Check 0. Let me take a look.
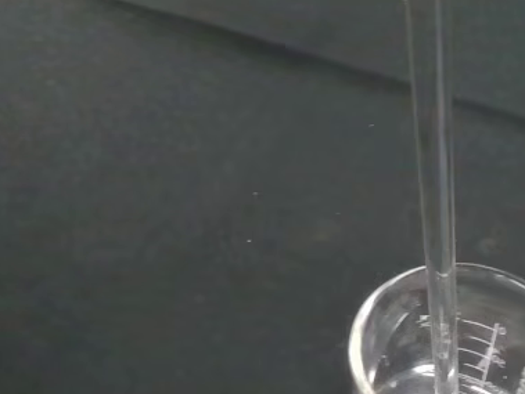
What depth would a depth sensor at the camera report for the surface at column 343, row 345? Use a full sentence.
The camera's distance to the surface at column 343, row 345 comes out to 37.0 cm.
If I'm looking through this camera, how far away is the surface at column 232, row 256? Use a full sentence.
From the viewpoint of this photo, the surface at column 232, row 256 is 41.0 cm away.
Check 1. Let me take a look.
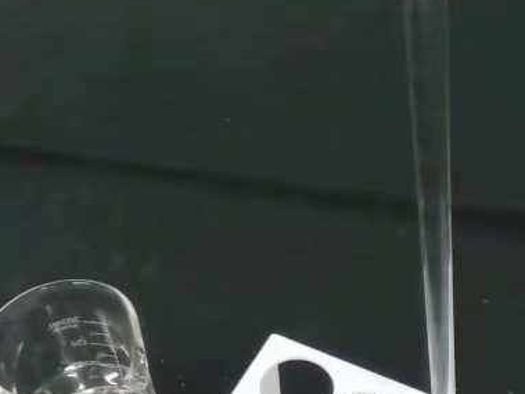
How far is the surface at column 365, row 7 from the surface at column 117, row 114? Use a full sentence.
Measured point to point, the surface at column 365, row 7 and the surface at column 117, row 114 are 23.7 cm apart.
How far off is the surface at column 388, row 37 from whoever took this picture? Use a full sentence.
The distance between the lens and the surface at column 388, row 37 is 69.9 cm.
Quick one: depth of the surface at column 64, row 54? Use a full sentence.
The surface at column 64, row 54 is at a depth of 70.5 cm.
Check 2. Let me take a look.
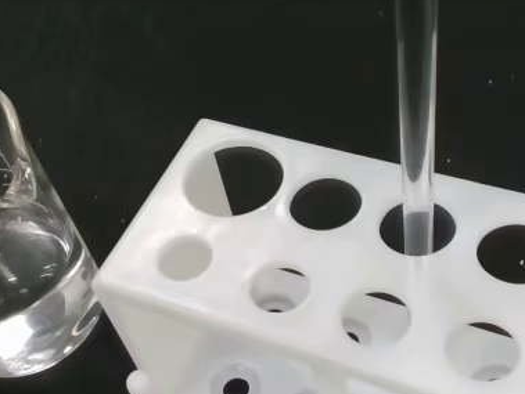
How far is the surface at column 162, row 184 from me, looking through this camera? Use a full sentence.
From the viewpoint of this photo, the surface at column 162, row 184 is 26.6 cm away.
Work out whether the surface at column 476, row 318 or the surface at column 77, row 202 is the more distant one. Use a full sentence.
Of the surface at column 476, row 318 and the surface at column 77, row 202, the one with the larger depth is the surface at column 77, row 202.
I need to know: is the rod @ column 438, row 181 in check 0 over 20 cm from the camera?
yep
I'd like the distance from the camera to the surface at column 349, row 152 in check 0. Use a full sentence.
The estimated depth of the surface at column 349, row 152 in check 0 from the camera is 45.5 cm.
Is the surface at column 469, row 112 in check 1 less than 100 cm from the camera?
yep
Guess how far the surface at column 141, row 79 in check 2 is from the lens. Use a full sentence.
The distance between the lens and the surface at column 141, row 79 in check 2 is 43.6 cm.
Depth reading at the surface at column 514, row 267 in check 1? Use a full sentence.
The camera sees the surface at column 514, row 267 in check 1 at a depth of 50.7 cm.
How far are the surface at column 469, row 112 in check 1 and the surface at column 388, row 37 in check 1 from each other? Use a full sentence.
The distance from the surface at column 469, row 112 in check 1 to the surface at column 388, row 37 in check 1 is 11.5 cm.
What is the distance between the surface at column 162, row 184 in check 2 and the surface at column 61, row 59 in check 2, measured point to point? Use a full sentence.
Measured in 3D, the distance from the surface at column 162, row 184 in check 2 to the surface at column 61, row 59 in check 2 is 21.4 cm.
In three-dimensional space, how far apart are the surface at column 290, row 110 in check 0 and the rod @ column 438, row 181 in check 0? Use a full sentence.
distance from the surface at column 290, row 110 in check 0 to the rod @ column 438, row 181 in check 0 is roughly 10.0 cm
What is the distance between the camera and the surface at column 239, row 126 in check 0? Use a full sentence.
From the lens, the surface at column 239, row 126 in check 0 is about 47.5 cm away.
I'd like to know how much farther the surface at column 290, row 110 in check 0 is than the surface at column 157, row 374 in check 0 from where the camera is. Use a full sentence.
Compared with the surface at column 157, row 374 in check 0, the surface at column 290, row 110 in check 0 is farther from the lens by 11.6 cm.
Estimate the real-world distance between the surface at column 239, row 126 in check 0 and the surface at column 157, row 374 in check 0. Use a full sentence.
The distance from the surface at column 239, row 126 in check 0 to the surface at column 157, row 374 in check 0 is 16.3 cm.
